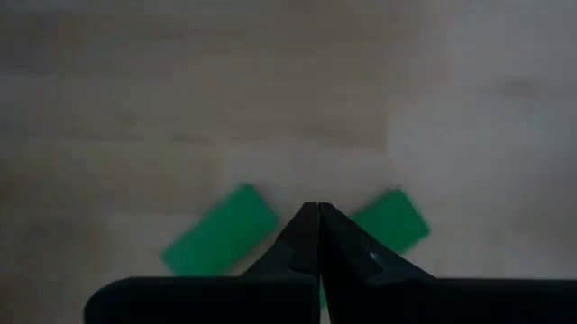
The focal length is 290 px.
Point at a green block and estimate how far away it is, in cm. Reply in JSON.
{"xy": [239, 221], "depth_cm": 17.2}
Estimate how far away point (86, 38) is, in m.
0.199
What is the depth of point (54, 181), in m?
0.185
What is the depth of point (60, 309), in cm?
17.2
